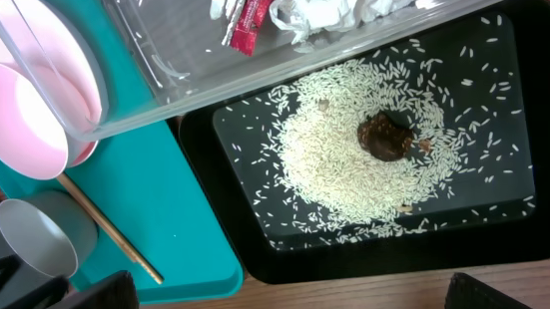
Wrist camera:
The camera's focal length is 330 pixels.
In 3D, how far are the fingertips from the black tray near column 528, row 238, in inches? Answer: The gap is 10 in.
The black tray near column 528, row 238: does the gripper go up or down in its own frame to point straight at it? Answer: Move the gripper down.
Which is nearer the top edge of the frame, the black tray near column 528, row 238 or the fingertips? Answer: The black tray near column 528, row 238 is closer to the top edge than the fingertips.
